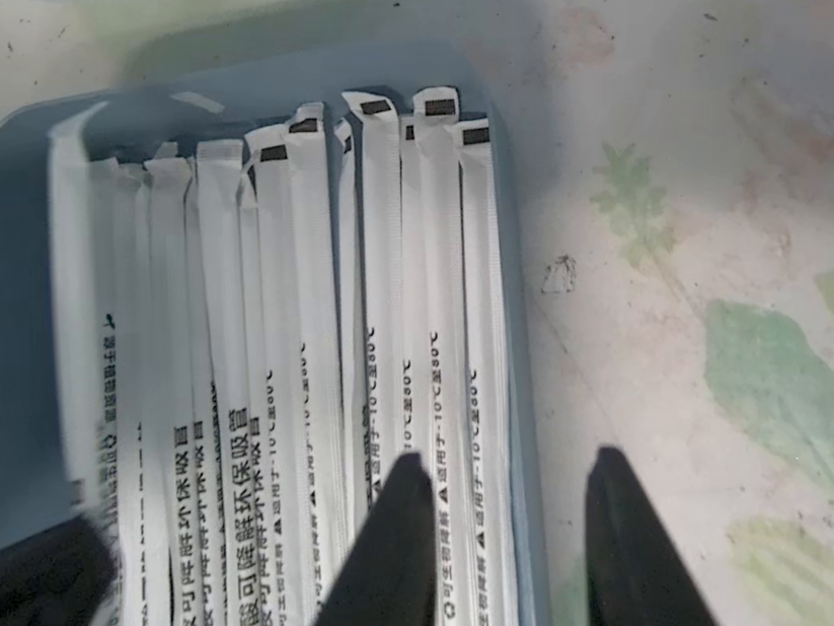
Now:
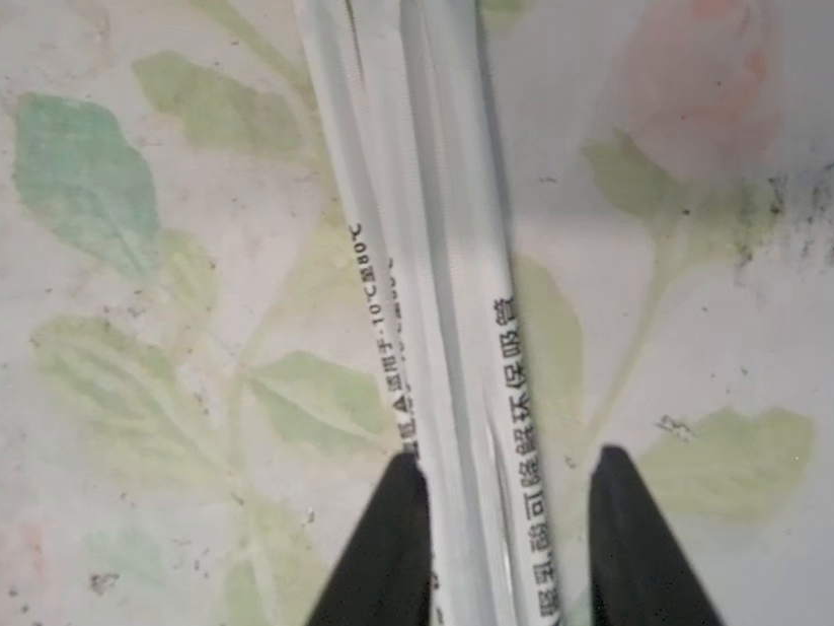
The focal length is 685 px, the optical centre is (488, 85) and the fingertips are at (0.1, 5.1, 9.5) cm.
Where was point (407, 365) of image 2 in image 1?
out of view
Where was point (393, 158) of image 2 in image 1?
out of view
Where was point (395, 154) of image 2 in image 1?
out of view
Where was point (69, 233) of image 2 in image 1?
[760, 435]
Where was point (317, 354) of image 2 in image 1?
out of view
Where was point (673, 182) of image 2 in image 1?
out of view
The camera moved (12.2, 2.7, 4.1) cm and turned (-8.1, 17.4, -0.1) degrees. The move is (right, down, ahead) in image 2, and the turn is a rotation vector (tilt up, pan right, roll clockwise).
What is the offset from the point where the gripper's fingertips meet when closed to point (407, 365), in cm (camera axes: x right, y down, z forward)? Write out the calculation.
In image 1: out of view, so can't triangulate
Estimated depth ~ 16.9 cm
Right of the camera ~ -2.0 cm
Down from the camera ~ 6.4 cm
From the fingertips = (right, down, depth) - fingertips = (-2.0, 6.4, 16.9) - (0.1, 5.1, 9.5) = (-2.1, 1.3, 7.4) cm
Would the fingertips close on that exact spot? no
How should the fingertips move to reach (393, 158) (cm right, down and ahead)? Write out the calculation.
In image 1: out of view, so can't triangulate
Estimated depth ~ 17.1 cm
Right of the camera = (x - centre x) * depth / focal length = (393 - 488) * 17.1 / 685 = -2.4 cm
Down from the camera = (y - centre y) * depth / focal length = (158 - 85) * 17.1 / 685 = 1.8 cm
From the fingertips = (right, down, depth) - fingertips = (-2.4, 1.8, 17.1) - (0.1, 5.1, 9.5) = (-2.5, -3.3, 7.6) cm
Would the fingertips close on that exact spot? no
